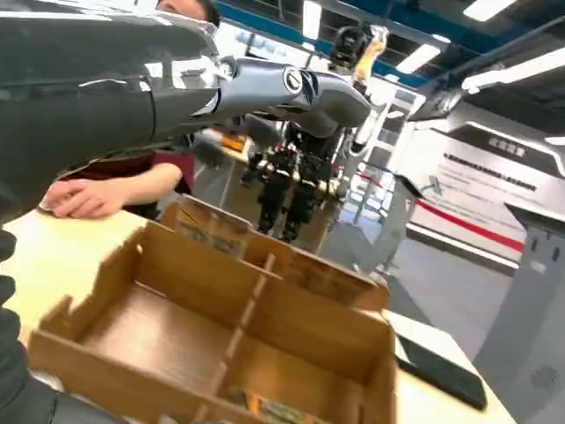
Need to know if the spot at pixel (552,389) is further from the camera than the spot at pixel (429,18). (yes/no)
No.
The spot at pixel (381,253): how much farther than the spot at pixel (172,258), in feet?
9.6 ft.
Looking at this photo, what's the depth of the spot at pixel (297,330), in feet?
0.9 ft.
